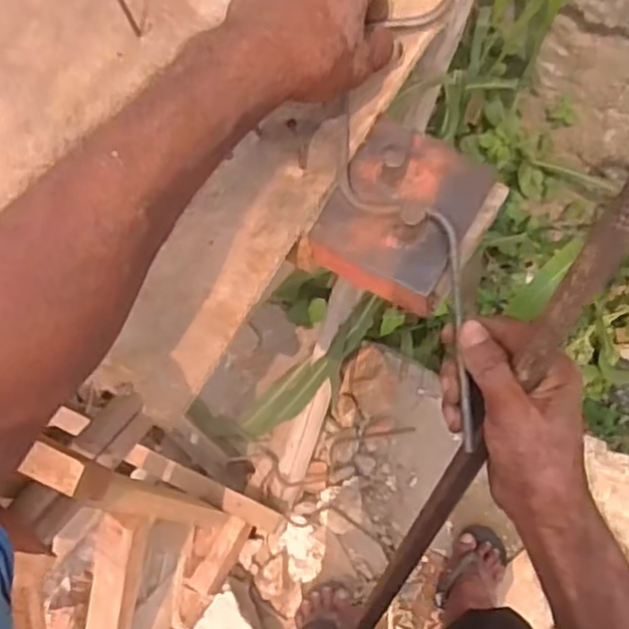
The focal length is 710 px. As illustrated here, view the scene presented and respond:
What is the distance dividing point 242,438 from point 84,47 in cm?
98.4

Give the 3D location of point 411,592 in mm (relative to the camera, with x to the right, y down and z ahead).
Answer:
(187, 539, 1290)

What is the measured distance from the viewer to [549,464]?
393 millimetres

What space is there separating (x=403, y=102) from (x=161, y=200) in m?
0.779

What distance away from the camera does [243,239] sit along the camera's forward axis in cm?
46.5

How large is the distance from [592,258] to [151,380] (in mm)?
260

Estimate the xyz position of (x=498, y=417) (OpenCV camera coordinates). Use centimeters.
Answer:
(10.9, 6.4, 41.1)

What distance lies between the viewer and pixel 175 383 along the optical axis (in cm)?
43.2

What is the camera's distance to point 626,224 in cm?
35.5

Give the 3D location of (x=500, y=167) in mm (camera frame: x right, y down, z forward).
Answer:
(382, -287, 1498)

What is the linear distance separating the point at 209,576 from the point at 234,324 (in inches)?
38.13

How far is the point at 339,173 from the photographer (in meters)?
0.473

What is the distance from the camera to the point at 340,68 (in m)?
0.400

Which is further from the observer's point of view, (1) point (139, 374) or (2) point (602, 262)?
(1) point (139, 374)

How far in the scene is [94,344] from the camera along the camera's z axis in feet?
1.077

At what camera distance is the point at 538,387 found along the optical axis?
42.1 centimetres

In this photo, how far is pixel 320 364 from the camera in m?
1.192

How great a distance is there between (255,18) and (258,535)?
3.684ft

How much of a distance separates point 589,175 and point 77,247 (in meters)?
1.571
